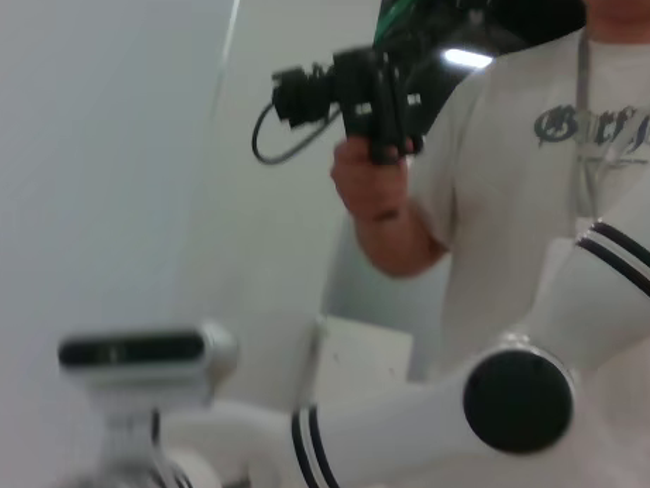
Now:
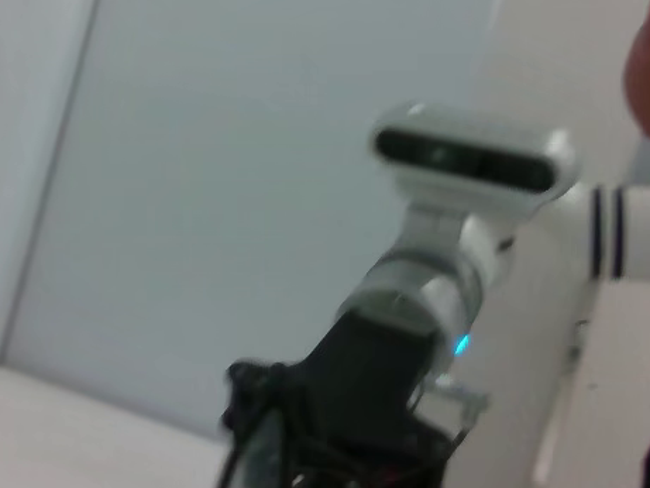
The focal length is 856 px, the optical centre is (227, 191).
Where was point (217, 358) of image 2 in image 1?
out of view
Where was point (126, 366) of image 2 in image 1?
out of view
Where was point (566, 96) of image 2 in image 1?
[277, 198]
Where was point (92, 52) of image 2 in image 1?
out of view
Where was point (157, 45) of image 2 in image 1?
out of view
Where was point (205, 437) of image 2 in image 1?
out of view
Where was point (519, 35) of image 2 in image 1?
[232, 142]
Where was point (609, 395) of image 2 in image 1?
hidden
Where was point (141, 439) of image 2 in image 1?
out of view
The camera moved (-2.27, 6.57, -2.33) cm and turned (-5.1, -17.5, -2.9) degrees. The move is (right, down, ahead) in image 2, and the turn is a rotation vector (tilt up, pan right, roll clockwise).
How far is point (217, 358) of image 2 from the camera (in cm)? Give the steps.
In image 1: out of view, so can't triangulate
Estimated depth ≈ 86.0 cm
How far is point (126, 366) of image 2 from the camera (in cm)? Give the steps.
In image 1: out of view, so can't triangulate
Estimated depth ≈ 87.8 cm
